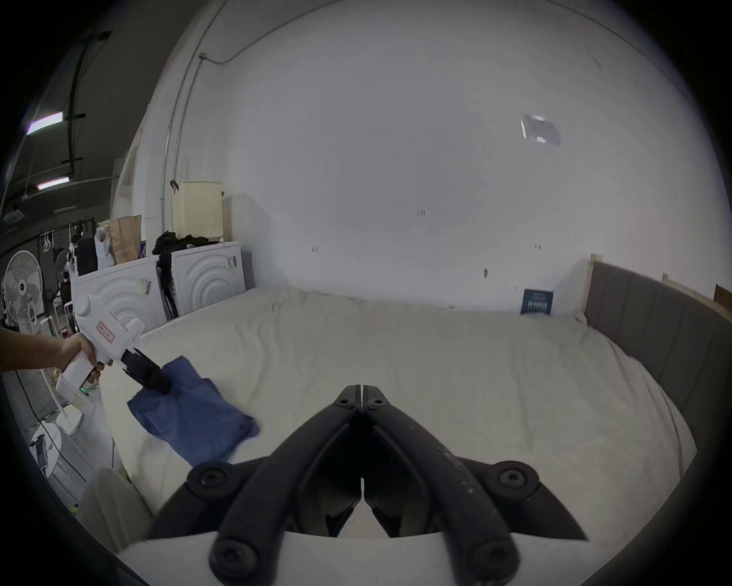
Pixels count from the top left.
1. Could you work out the distance between the spot at pixel 387,213 and the spot at pixel 270,120?
A) 33.1 centimeters
B) 120.3 centimeters
C) 63.1 centimeters
D) 17.4 centimeters
B
2. What's the z-distance of the spot at pixel 377,166 from the camera?
A) 218.7 centimeters
B) 103.0 centimeters
B
3. How long would a straight line from the spot at pixel 358,414 to the spot at pixel 451,266 be?
A) 48.5 centimeters
B) 229.3 centimeters
C) 22.3 centimeters
D) 105.4 centimeters
D
4. Could you work out the distance between the spot at pixel 377,166 and the spot at pixel 405,257?
A) 25.5 centimeters
B) 52.1 centimeters
C) 12.5 centimeters
B
5. Measured from the camera, is the spot at pixel 270,120 farther than the spot at pixel 376,374?
A) Yes
B) No
A
6. The spot at pixel 387,213 — depth?
A) 51.9 centimeters
B) 108.1 centimeters
B
